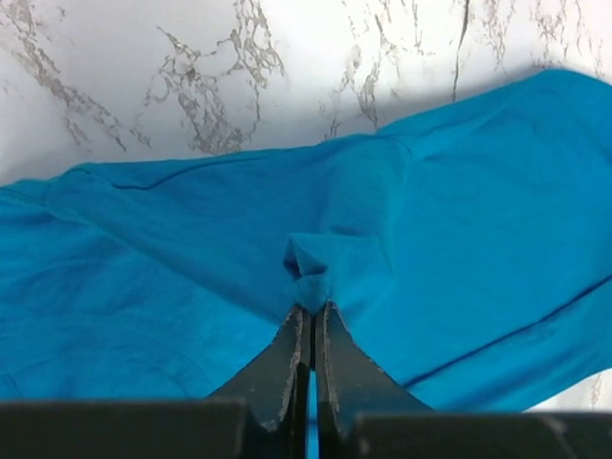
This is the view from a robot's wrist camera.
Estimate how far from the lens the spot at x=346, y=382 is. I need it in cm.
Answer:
8.3
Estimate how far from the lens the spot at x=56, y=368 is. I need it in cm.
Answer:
25.0
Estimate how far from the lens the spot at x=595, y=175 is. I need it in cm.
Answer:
43.5
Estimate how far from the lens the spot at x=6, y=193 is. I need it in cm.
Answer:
21.7
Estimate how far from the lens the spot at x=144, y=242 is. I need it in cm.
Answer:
24.7
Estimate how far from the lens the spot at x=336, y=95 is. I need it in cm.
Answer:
29.1
